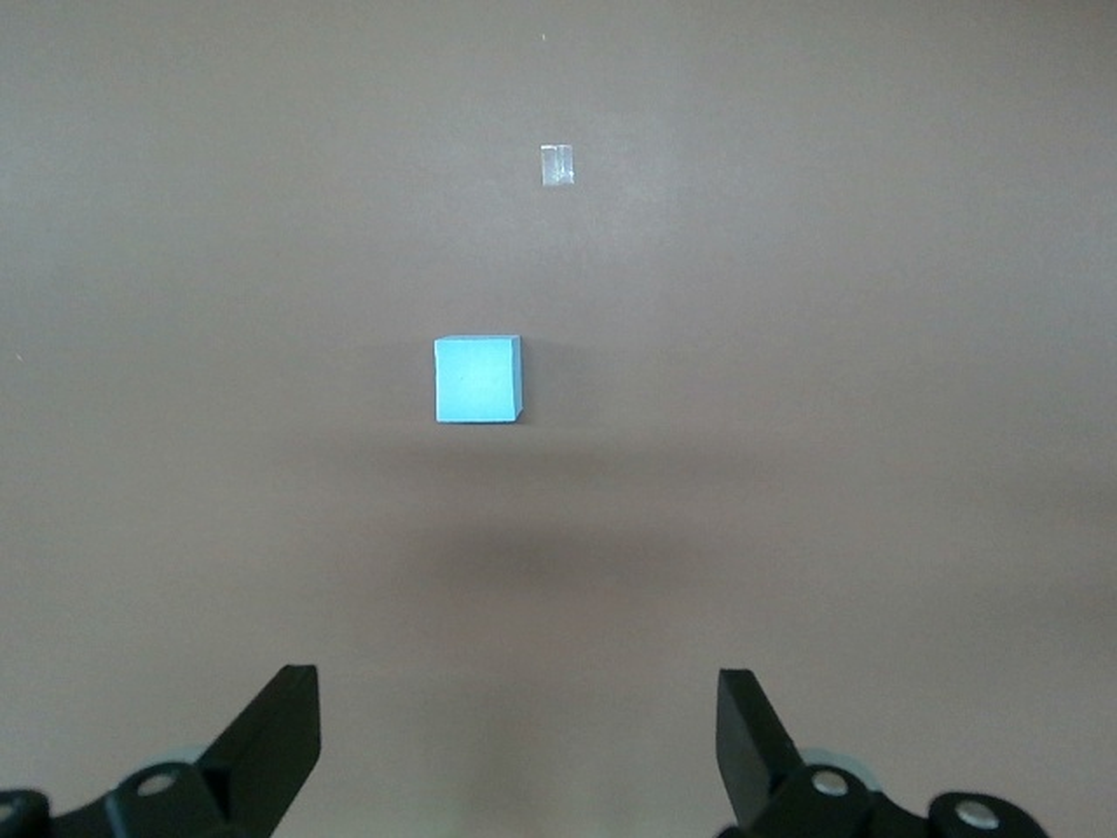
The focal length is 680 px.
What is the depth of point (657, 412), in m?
0.568
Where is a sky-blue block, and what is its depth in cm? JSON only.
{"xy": [477, 379], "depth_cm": 50.5}
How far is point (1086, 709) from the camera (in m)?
0.614
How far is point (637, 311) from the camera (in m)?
0.552
